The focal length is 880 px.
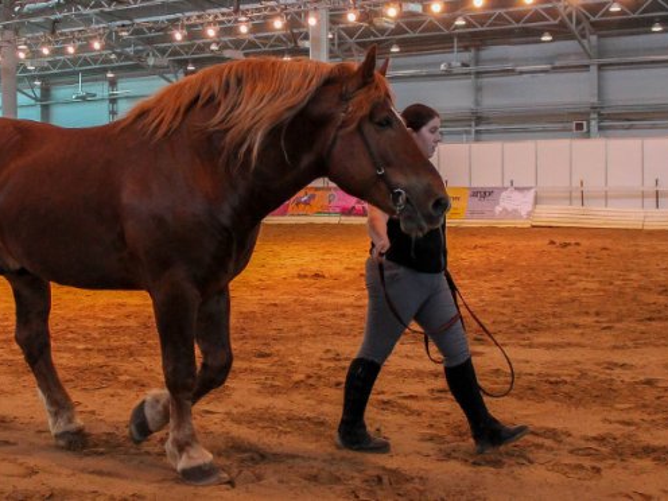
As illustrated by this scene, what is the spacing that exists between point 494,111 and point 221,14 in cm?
1165

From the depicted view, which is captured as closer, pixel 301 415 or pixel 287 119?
pixel 287 119

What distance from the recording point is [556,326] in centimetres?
809

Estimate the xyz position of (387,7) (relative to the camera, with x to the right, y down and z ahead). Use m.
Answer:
(1.46, -6.74, 24.68)

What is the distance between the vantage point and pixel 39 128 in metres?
4.53

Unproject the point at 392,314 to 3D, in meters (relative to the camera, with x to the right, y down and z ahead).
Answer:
(0.28, 0.31, 4.31)

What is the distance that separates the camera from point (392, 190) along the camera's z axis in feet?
11.8

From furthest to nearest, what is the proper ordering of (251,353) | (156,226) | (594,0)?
(594,0), (251,353), (156,226)

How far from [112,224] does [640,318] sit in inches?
239

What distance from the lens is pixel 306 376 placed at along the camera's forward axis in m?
6.02

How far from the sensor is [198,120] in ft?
12.8

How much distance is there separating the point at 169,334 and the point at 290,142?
970mm

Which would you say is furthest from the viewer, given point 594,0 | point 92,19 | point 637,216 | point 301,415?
point 92,19

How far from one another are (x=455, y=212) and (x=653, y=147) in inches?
220

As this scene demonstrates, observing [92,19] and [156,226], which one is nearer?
[156,226]

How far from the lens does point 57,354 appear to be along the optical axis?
668 centimetres

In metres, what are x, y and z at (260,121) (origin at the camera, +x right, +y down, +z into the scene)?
(-0.31, -0.54, 3.68)

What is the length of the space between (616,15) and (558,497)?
97.0 ft

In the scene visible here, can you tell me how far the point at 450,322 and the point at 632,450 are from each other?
41.4 inches

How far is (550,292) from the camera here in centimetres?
1034

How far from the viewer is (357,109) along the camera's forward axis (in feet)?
12.0

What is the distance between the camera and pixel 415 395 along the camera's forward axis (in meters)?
5.53

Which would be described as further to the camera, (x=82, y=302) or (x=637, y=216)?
(x=637, y=216)
